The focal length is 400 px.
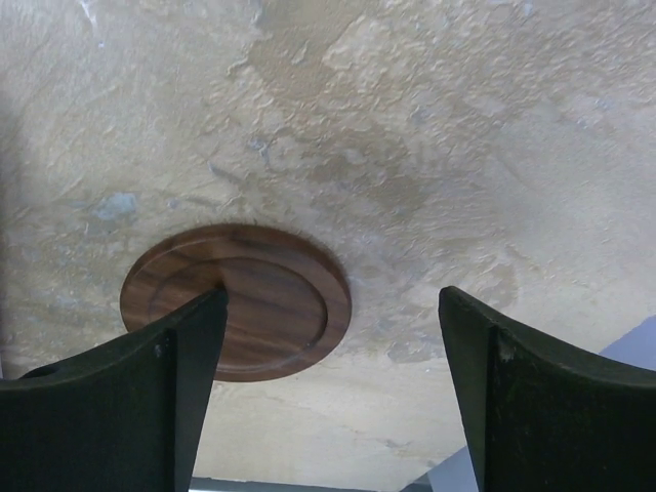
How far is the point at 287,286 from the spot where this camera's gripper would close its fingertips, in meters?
0.02

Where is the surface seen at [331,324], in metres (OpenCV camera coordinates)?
(-0.001, 0.031, 0.169)

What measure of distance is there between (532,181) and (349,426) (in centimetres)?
18.0

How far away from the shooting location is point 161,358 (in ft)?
0.31

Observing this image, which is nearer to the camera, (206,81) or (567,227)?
(206,81)

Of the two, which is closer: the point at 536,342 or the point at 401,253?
the point at 536,342

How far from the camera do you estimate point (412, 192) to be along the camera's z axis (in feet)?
0.46

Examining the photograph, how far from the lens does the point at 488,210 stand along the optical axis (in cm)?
14.7

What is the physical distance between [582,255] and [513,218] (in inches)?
1.73

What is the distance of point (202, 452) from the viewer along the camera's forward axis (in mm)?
249

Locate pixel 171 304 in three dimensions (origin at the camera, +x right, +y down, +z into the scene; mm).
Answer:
(-63, 20, 154)

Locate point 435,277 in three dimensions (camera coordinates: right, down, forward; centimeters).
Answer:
(4.2, 1.1, 16.8)

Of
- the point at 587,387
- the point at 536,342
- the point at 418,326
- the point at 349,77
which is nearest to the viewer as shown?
the point at 587,387

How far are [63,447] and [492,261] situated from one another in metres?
0.15

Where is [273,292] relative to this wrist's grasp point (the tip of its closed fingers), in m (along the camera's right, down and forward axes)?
(-0.023, 0.000, 0.005)

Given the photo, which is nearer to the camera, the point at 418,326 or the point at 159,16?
the point at 159,16

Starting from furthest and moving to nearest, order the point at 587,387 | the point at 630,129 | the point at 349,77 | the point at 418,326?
the point at 418,326, the point at 630,129, the point at 349,77, the point at 587,387

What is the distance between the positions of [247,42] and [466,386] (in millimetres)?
113

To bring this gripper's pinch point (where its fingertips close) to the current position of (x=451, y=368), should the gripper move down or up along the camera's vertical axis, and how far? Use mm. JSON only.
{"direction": "down", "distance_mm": 24}

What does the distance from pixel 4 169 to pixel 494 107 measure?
0.483 ft

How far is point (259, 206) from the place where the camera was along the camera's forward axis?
0.14 metres

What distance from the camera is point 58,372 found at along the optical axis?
0.241 feet

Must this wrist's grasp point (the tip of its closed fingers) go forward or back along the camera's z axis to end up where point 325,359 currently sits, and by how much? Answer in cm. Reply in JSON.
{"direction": "forward", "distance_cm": 4.8}

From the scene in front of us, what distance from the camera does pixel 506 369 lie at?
0.09 meters

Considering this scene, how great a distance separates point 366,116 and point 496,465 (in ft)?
0.33

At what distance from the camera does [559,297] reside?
18.6 cm

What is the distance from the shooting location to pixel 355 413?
0.777ft
